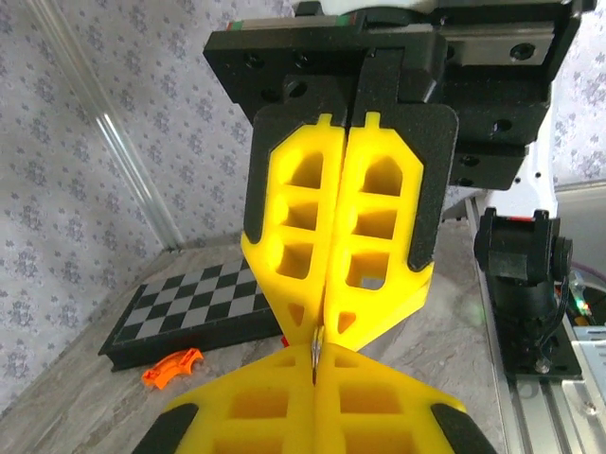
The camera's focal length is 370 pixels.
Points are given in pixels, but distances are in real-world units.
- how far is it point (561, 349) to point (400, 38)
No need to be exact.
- 429 millimetres.
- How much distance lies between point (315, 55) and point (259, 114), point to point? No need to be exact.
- 23 millimetres.
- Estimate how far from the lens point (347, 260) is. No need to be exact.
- 97 millimetres.
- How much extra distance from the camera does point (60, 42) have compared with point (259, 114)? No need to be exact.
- 655 millimetres.
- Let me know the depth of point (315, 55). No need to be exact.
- 103 millimetres.
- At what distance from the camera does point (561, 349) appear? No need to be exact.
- 394 millimetres.
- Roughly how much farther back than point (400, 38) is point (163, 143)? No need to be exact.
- 756 millimetres.
